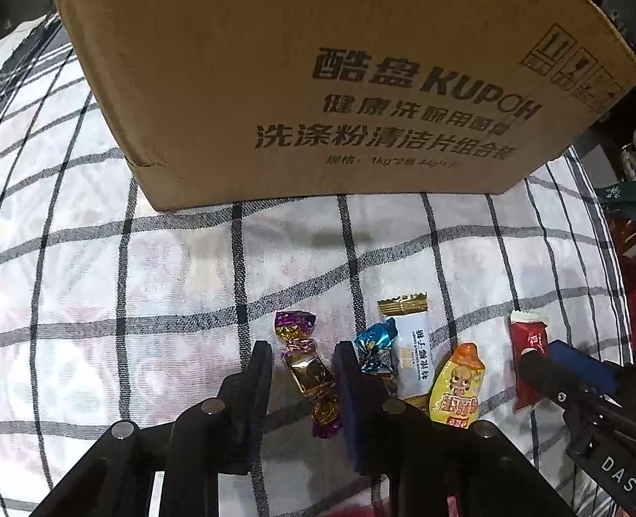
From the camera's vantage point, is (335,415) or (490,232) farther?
(490,232)

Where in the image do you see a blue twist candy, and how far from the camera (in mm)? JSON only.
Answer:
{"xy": [376, 347], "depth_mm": 128}

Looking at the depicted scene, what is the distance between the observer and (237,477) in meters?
0.11

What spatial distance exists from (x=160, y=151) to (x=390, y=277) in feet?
0.40

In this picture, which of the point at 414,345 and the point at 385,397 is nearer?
the point at 385,397

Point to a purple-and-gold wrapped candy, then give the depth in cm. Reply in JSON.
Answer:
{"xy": [306, 372], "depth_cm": 11.7}

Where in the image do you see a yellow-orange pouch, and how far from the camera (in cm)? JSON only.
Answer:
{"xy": [457, 392], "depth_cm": 12.6}

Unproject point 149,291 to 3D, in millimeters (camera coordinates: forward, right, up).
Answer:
(129, -80, -15)

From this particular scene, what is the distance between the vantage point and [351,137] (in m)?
0.11

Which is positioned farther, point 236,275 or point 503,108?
point 236,275

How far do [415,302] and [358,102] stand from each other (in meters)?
0.10

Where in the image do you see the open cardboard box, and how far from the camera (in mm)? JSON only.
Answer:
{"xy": [306, 61], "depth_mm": 73}

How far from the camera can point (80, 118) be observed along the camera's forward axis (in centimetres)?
15.3

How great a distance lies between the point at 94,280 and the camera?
12.3 cm

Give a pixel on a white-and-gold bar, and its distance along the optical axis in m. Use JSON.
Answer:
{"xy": [413, 347], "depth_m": 0.135}

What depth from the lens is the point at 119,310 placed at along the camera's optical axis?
0.401ft

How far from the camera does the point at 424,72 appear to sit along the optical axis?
8.1cm

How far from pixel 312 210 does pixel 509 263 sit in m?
0.14

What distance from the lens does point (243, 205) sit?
0.499 feet

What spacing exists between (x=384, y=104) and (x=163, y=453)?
0.13 meters

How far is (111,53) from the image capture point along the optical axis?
0.05 m

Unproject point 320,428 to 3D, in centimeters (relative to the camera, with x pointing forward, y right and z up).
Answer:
(11.6, 0.2, -7.2)
